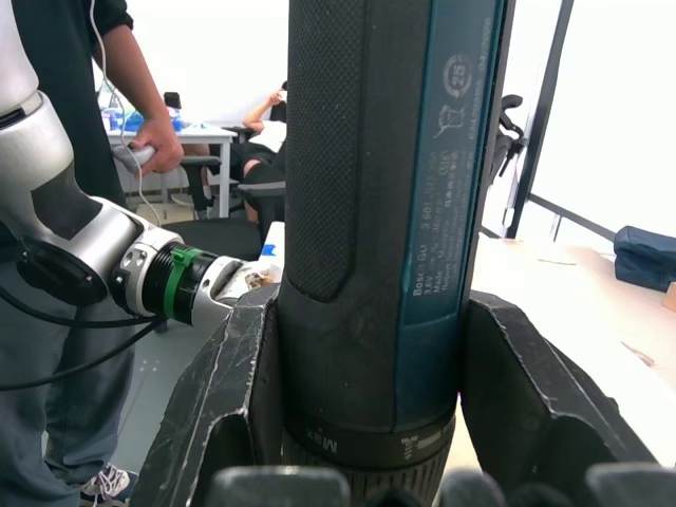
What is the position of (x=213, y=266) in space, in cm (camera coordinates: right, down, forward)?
(-8.9, 0.9, 29.1)

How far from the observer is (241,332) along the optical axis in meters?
0.071

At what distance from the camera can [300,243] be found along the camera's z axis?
0.072 meters

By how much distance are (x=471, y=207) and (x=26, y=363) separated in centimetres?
66.2

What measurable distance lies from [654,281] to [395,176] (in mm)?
692

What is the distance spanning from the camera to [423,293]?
6.9cm

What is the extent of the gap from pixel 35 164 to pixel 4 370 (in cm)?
41.9

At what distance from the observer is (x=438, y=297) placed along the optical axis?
0.071 m

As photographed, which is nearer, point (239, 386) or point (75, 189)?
point (239, 386)

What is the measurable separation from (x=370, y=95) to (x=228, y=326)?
0.045 m

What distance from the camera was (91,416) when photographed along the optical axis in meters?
0.784

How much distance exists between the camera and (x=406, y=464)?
79 mm

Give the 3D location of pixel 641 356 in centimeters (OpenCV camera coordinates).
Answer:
(30.0, 10.2, 41.3)

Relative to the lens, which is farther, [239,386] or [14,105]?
[14,105]

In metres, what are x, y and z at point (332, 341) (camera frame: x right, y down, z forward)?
(-0.002, 0.015, 0.073)

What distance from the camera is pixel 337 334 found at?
0.072 metres

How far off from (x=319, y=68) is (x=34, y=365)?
66.1 cm

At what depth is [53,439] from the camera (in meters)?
0.791

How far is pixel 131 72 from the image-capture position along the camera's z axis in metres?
0.725

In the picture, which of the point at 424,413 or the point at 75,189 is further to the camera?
the point at 75,189
